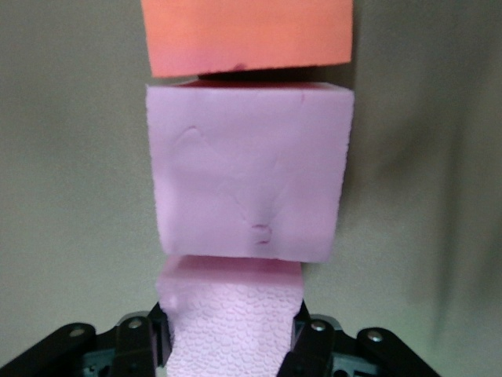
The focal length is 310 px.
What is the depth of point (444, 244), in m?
0.172
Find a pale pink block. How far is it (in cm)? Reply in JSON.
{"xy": [230, 308], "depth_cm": 12.5}
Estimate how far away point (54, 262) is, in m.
0.191
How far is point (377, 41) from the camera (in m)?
0.135
